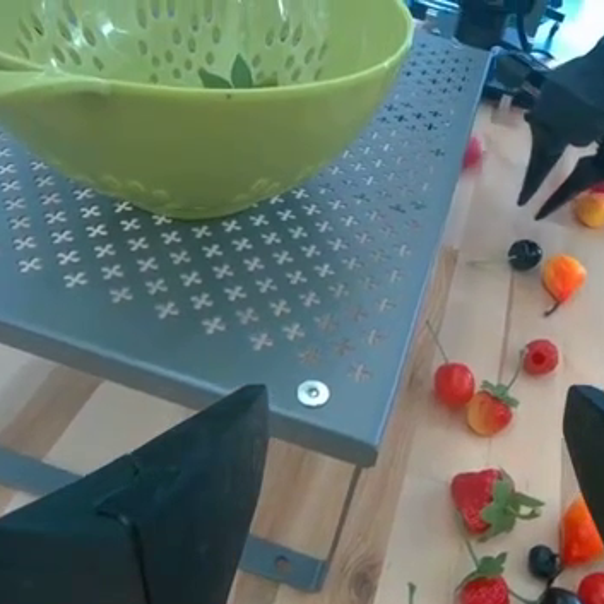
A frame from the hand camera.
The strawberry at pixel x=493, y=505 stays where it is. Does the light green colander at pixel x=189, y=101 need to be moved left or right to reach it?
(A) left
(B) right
(B)
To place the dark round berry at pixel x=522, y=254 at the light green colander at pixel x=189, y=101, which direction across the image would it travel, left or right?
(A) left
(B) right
(A)
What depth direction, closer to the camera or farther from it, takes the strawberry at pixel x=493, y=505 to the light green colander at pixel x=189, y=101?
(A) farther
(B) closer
(B)
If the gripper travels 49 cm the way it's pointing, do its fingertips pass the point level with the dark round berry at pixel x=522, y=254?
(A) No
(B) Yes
(B)
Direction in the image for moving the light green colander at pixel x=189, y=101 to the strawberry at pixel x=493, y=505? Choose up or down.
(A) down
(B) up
(A)
